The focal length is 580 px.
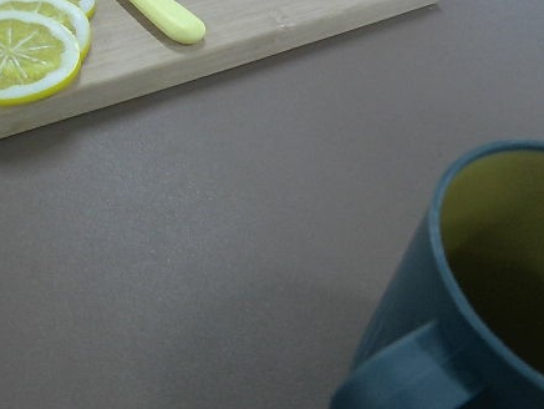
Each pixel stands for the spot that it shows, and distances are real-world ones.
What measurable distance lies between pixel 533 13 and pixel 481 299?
302 mm

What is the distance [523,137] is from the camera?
0.320 metres

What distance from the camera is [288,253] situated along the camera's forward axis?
24.3 cm

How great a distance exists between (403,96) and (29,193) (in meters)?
0.202

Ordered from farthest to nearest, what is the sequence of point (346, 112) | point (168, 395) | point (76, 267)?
point (346, 112)
point (76, 267)
point (168, 395)

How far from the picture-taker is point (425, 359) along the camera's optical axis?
12.5 cm

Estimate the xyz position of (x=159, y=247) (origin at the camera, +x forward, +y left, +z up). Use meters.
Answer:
(0.235, 0.045, -0.017)

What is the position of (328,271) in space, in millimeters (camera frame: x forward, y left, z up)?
(241, -23, -27)

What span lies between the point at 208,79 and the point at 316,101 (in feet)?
0.194

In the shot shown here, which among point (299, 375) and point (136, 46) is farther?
point (136, 46)

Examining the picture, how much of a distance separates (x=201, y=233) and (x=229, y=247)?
0.013 m

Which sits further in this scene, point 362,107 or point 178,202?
point 362,107

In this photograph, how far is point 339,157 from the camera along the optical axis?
285 millimetres

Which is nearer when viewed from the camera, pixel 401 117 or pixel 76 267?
pixel 76 267

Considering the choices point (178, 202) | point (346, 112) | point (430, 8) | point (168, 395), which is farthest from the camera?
point (430, 8)

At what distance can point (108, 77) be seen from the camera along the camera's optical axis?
0.270m

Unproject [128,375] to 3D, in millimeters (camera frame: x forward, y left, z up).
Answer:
(201, 48, -57)

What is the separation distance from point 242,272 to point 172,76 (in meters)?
0.114

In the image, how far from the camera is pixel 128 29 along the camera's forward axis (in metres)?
0.295

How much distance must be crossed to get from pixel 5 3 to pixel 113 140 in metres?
0.088

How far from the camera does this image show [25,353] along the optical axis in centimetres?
20.0

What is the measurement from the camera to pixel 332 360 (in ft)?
0.707

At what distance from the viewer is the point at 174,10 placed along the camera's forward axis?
299mm
